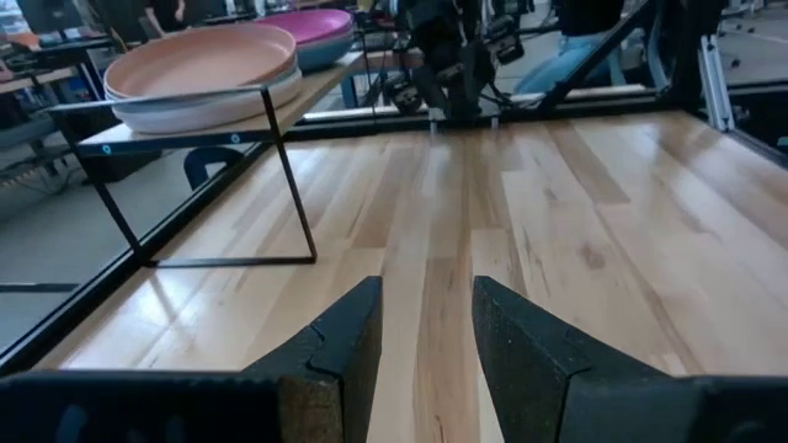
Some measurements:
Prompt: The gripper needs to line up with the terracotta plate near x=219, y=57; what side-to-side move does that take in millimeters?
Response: Left 208 mm.

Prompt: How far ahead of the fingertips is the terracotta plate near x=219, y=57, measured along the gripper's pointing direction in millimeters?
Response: Roughly 377 mm.

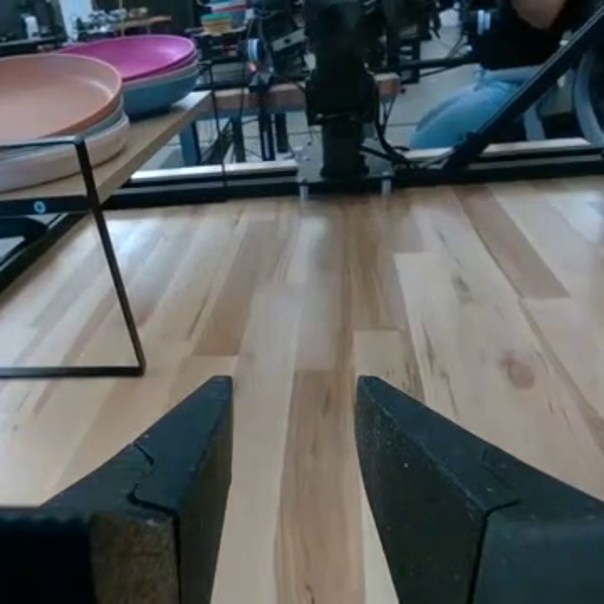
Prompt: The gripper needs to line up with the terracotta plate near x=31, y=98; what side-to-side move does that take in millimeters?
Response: Left 194 mm.

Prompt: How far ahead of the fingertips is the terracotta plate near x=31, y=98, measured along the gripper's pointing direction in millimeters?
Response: Roughly 379 mm.

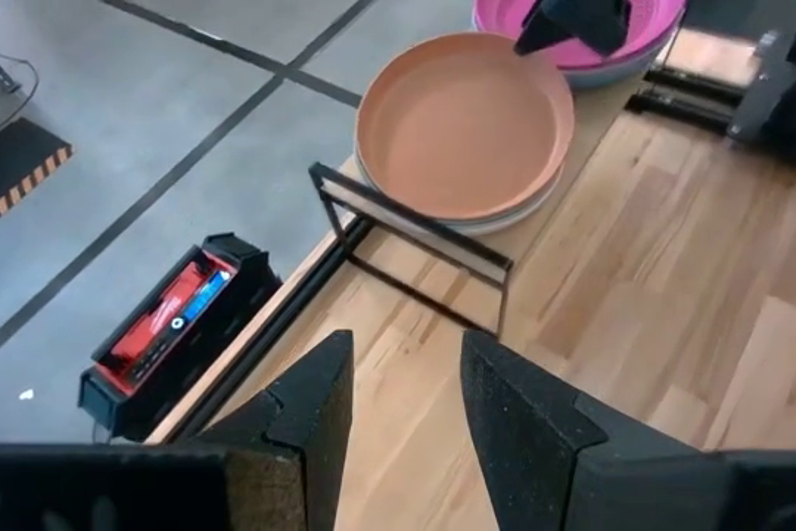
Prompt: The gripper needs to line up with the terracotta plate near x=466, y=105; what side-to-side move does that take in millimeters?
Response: Right 76 mm.

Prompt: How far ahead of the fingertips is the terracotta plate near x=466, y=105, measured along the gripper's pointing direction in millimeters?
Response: Roughly 362 mm.

